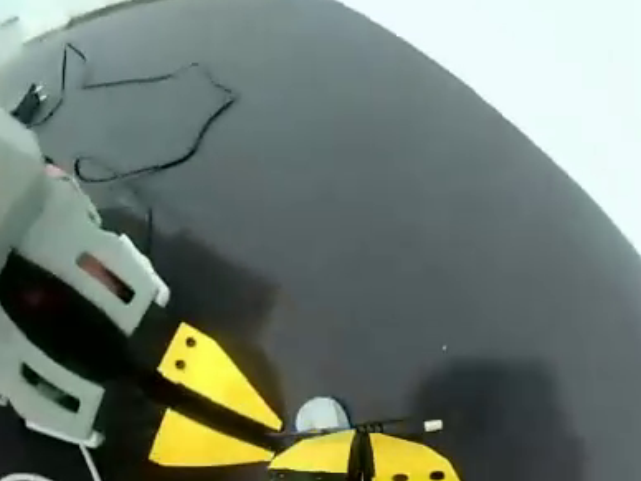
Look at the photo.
> What's the camera's distance to the spot at pixel (119, 45), in mm? Return JSON.
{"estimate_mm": 359}
> What's the camera's distance to the dark table located at (503, 242), in mm? Return JSON.
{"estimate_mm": 194}
> What's the camera's distance to the spot at pixel (489, 323), in mm? Return JSON.
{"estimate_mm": 158}
> What's the camera's distance to the spot at pixel (618, 407), in mm? Return JSON.
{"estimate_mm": 125}
> What's the camera's distance to the spot at pixel (620, 437), in mm? Return JSON.
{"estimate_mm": 113}
> What's the camera's distance to the rack located at (322, 412), in mm? Return JSON.
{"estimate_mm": 121}
